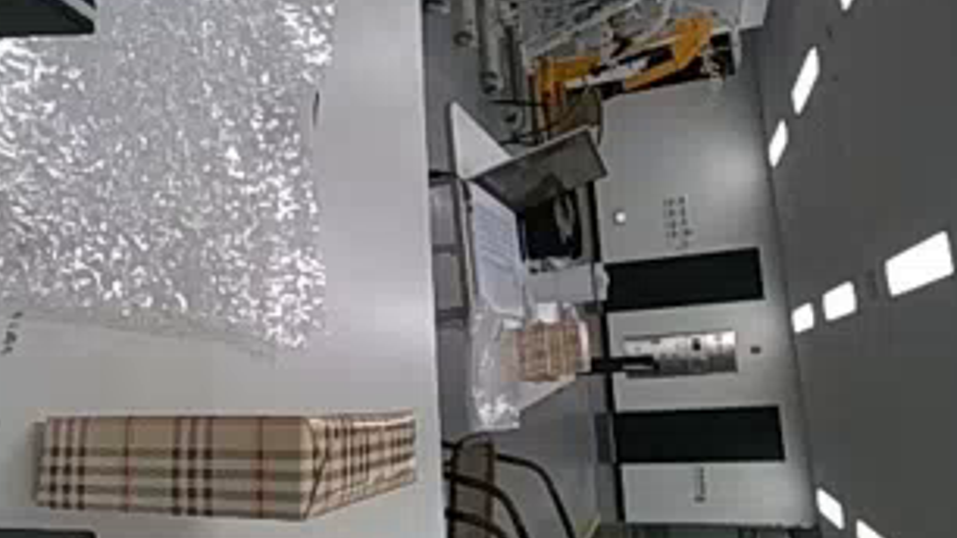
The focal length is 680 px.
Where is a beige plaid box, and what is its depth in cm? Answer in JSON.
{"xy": [248, 467], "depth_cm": 20.7}
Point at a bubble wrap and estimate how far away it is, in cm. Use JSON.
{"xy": [123, 217], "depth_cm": 27.8}
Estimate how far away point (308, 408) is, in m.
0.431
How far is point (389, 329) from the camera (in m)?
0.565
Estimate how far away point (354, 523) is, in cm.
46.8
